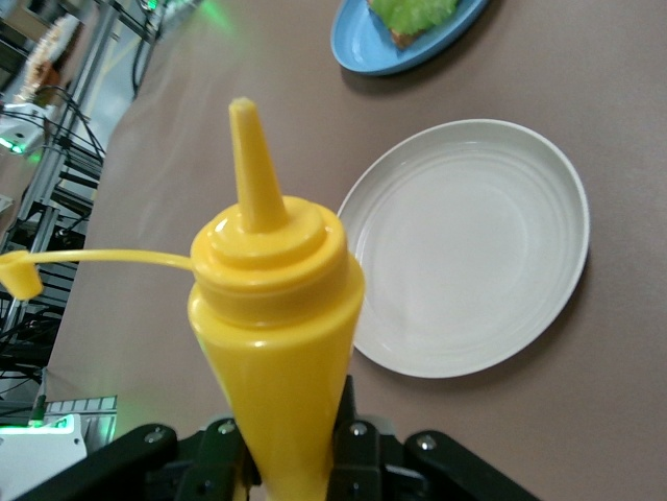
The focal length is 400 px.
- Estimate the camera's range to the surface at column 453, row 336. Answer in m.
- About 0.283 m.
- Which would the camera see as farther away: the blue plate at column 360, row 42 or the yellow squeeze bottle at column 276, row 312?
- The blue plate.
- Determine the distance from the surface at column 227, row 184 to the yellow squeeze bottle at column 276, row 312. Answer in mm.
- About 503 mm.
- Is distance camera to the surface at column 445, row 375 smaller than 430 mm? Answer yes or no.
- Yes.
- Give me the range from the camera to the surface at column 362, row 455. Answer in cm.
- About 10.3 cm.
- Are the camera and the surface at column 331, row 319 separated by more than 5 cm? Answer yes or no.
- Yes.
